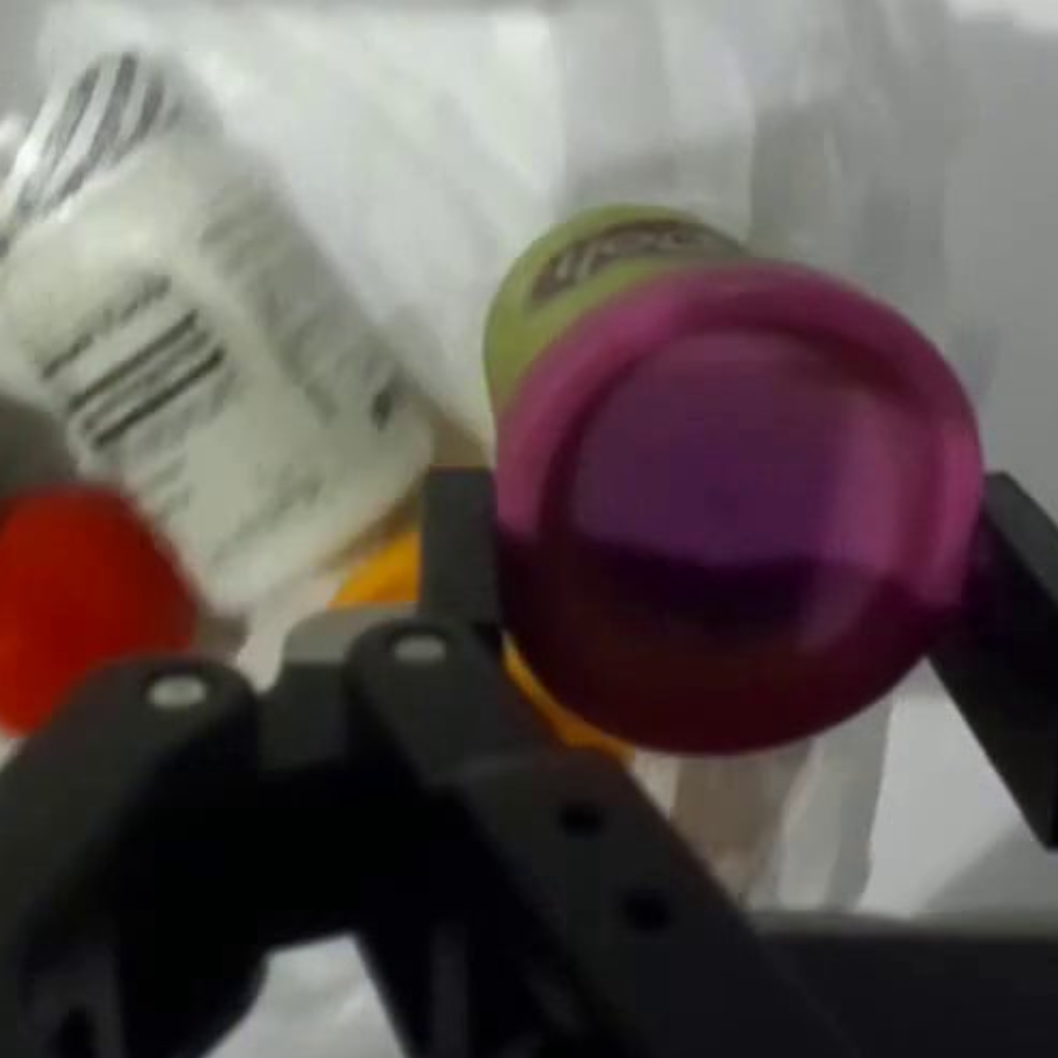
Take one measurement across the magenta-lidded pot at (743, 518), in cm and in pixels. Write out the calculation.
Physical size: about 4.8 cm
Edge pixels: (493, 493), (982, 465)
Size in pixels = sqrt((982 - 493)^2 + (493 - 465)^2) = 490 px
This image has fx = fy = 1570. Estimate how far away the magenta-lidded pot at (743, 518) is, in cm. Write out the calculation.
Depth = focal length * physical size / size in pixels = 1570 * 4.8 / 490 = 15.4 cm
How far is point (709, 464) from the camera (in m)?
0.153
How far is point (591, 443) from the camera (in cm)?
15.1
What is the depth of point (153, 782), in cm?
10.7
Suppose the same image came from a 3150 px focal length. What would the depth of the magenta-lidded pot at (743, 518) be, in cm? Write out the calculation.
Depth = focal length * physical size / size in pixels = 3150 * 4.8 / 490 = 30.9 cm
